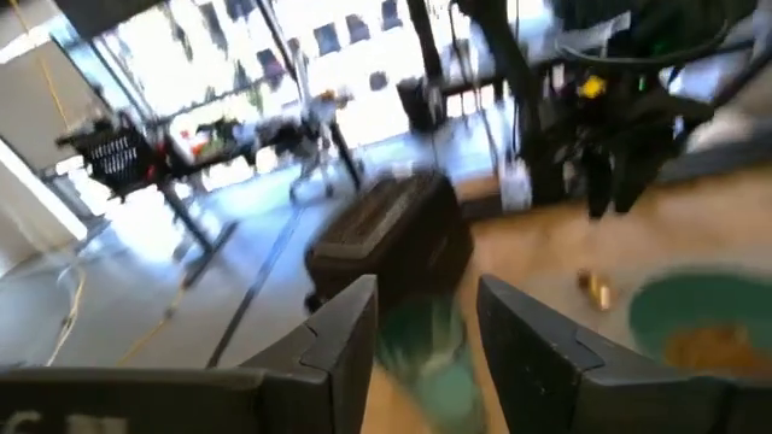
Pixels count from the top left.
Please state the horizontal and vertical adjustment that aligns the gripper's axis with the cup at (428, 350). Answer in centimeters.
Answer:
Right 3.1 cm, then down 21.6 cm.
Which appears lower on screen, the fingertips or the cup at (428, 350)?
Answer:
The cup at (428, 350).
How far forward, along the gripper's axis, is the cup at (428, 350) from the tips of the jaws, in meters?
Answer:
About 0.248 m.
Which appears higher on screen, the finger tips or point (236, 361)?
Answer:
The finger tips.
